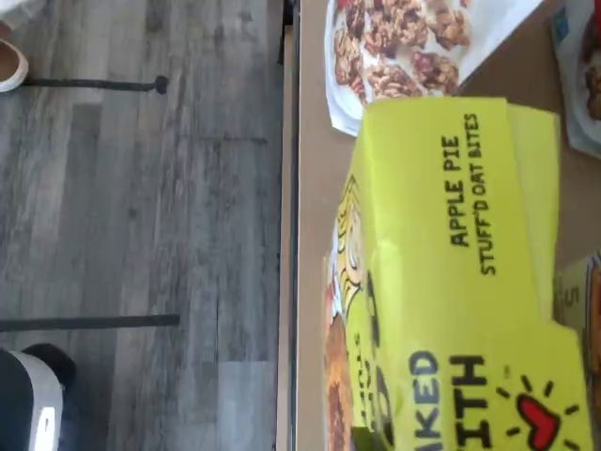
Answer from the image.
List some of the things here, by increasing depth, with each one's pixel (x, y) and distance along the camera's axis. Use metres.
1. white granola snack bag: [374, 50]; 0.244 m
2. white granola snack bag: [576, 32]; 0.302 m

